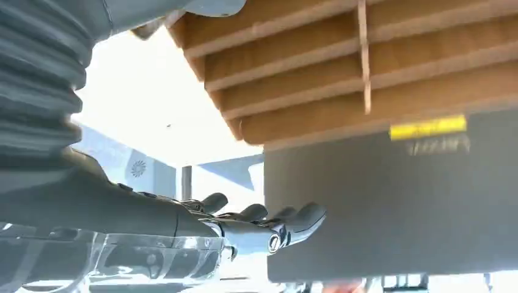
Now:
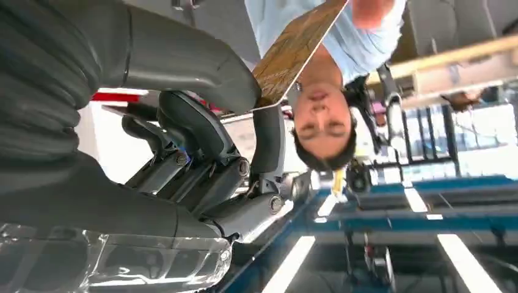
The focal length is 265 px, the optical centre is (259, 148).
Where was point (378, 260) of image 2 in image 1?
out of view
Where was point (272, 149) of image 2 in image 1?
moved
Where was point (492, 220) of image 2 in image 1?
out of view
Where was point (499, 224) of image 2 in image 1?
out of view
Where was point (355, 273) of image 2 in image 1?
out of view
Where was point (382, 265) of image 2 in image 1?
out of view
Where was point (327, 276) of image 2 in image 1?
out of view
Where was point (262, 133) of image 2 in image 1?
moved
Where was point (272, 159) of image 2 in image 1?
moved
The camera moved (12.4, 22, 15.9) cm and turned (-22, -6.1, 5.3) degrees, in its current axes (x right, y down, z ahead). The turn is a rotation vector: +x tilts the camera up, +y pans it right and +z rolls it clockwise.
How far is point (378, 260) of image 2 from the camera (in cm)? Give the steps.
Match in image 1: out of view, so can't triangulate
Depth by eye ≈ 178.7 cm
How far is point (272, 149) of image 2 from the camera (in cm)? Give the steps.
Match in image 1: it moved, so can't triangulate
Depth by eye ≈ 13.2 cm
